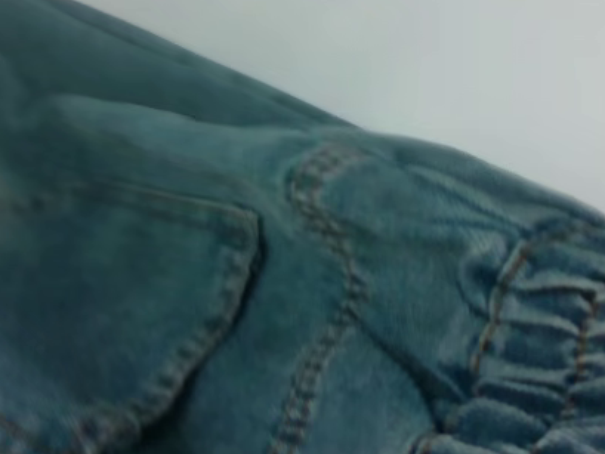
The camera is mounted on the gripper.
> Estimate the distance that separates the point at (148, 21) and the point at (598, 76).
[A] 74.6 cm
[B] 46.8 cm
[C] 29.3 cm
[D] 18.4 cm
[D]
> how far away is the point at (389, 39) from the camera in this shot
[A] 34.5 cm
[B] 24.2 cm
[A]
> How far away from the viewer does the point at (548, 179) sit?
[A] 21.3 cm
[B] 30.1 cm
[B]
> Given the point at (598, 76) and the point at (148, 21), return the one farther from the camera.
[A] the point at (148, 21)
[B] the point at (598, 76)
[A]
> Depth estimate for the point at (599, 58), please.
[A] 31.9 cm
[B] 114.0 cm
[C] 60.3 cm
[A]
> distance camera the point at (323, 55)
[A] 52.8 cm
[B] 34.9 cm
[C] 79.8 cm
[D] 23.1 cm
[B]
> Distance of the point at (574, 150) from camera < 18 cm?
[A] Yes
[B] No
[B]
